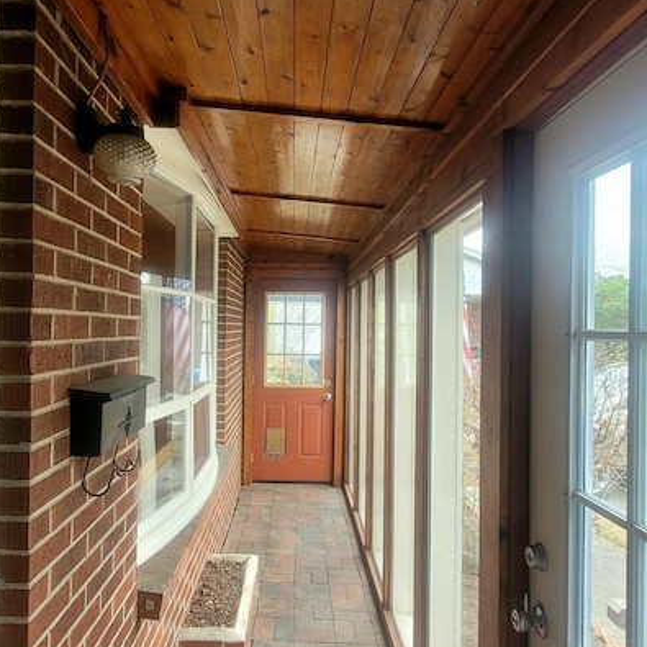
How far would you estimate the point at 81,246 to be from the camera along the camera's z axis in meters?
1.16

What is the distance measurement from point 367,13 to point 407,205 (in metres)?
1.28

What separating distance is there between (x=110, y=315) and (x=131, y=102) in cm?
63

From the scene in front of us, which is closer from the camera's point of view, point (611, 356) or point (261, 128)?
point (611, 356)

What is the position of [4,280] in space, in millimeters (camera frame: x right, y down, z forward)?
(-635, -85, 942)

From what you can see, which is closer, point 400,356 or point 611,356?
point 611,356

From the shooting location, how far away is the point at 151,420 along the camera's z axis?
84.9 inches

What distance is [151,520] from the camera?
2225 mm

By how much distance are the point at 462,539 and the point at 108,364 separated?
5.18 ft

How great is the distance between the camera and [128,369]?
154 centimetres

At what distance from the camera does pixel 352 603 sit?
2.84m

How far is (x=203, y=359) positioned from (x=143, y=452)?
4.46ft

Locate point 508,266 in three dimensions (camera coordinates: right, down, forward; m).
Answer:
(0.43, -0.14, 1.24)

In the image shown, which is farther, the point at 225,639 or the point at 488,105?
the point at 225,639

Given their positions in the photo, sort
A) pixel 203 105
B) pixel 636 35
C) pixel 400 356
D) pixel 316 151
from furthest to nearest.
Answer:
pixel 400 356
pixel 316 151
pixel 203 105
pixel 636 35

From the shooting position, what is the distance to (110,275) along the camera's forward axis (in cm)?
136

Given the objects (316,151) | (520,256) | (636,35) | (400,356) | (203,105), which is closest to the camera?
(636,35)

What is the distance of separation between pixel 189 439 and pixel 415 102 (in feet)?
7.00

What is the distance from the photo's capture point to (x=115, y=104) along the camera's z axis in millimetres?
1344

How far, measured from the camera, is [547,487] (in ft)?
3.78

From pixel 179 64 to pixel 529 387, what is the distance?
1257mm

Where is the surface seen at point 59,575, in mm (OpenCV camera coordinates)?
(-589, 560, 1069)

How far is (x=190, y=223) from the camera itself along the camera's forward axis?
2730 millimetres
